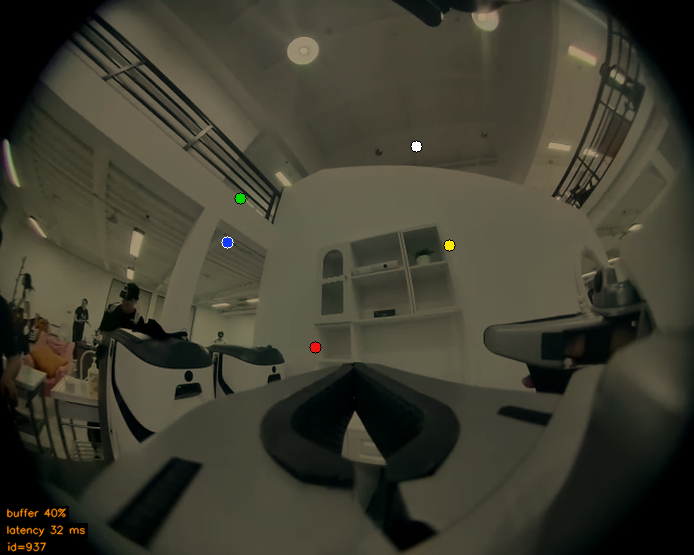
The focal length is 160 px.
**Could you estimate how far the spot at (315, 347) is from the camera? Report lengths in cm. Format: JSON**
{"answer_cm": 109}

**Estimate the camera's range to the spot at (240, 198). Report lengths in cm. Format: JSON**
{"answer_cm": 169}

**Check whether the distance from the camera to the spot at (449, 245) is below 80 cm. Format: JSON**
{"answer": false}

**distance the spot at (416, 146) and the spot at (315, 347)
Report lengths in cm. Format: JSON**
{"answer_cm": 417}

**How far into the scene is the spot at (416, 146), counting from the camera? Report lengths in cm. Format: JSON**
{"answer_cm": 285}

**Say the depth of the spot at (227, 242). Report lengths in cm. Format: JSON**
{"answer_cm": 212}

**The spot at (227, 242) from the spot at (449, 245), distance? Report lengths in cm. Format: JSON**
{"answer_cm": 286}

